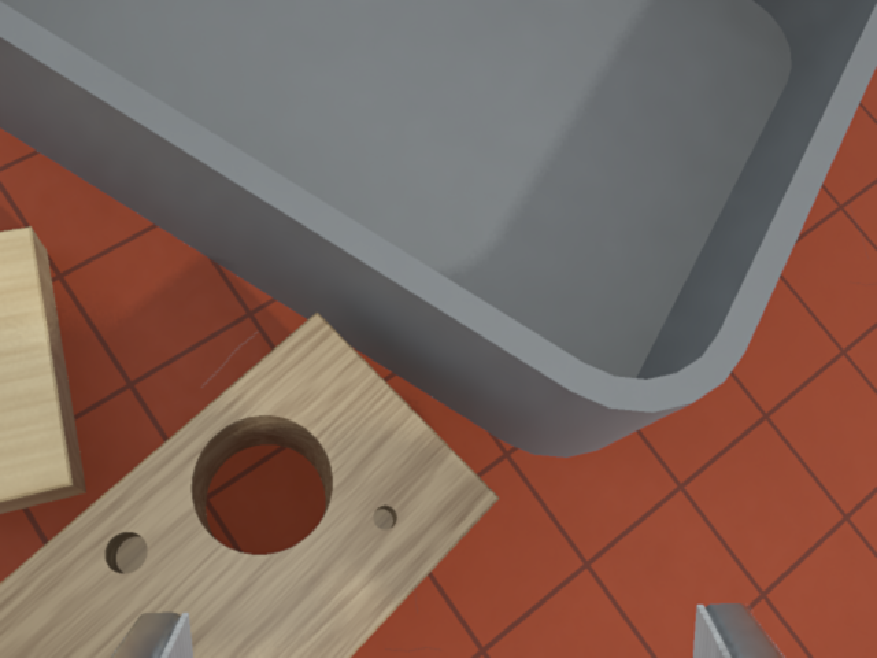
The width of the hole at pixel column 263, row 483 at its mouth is 2.7 cm.
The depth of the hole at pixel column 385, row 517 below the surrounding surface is 0.7 cm.
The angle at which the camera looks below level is 69 deg.
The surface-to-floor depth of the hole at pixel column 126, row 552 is 1.2 cm.
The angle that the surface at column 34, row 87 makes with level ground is 90 deg.
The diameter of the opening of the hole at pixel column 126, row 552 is 0.8 cm.
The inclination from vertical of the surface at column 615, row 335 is 90 deg.
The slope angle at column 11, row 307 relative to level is 0 deg.
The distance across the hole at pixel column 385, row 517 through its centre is 0.5 cm.
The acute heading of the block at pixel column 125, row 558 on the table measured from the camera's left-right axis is 46 deg.
